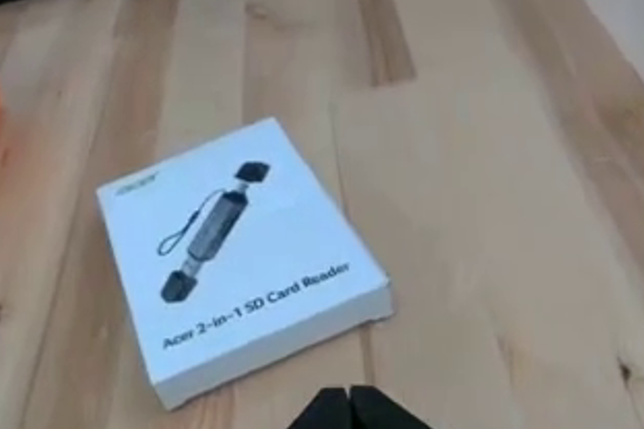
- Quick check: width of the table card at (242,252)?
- 8.3 cm.
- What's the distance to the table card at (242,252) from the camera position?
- 24.4 cm.
